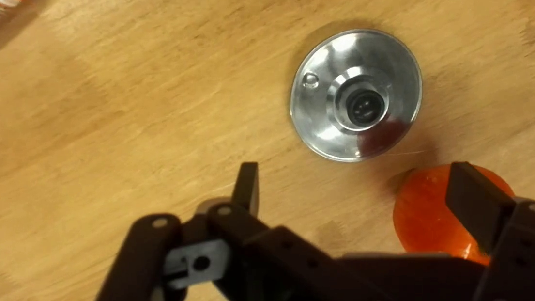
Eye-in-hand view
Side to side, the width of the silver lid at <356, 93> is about 9.0 cm.
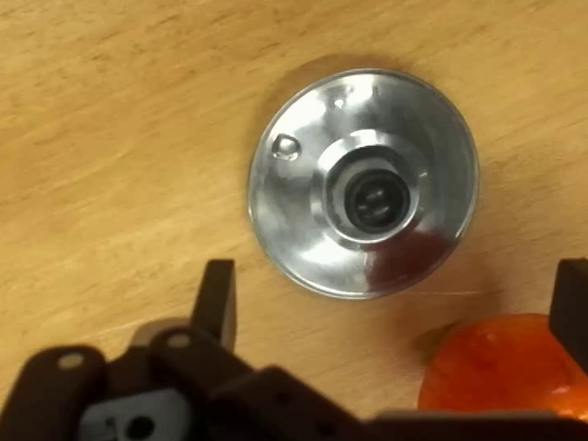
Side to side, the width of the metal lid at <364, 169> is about 9.0 cm.
